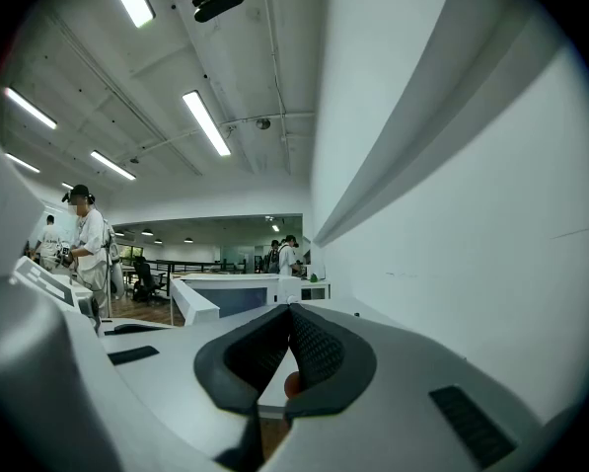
Is the spot at (253, 215) nearer the camera than the spot at (257, 131) is? Reply YES or NO.
=> NO
The spot at (292, 198) — depth (m)? Tell me briefly.
=> Roughly 3.26 m.
Which is farther from the spot the photo was taken from, the spot at (240, 95) or the spot at (210, 167)? Tell me briefly.
=> Farther: the spot at (210, 167)
Depth estimate for the spot at (233, 279), please. Answer in m. Tell me briefly.
=> Somewhere near 0.50 m.
How far does the camera sit from the spot at (357, 163) (m)? Tell me briefly.
=> 0.65 m, roughly.
